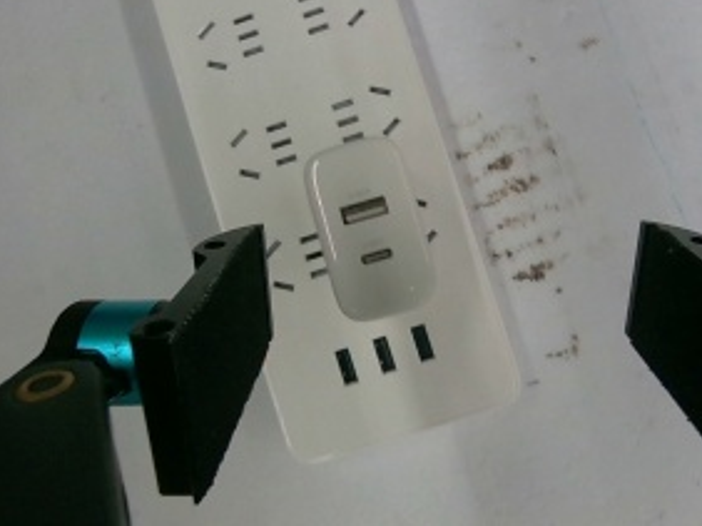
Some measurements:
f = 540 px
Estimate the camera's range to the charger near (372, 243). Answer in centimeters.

19.0

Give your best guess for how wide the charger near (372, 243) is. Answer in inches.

1.3

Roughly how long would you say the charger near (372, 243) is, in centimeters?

6.3

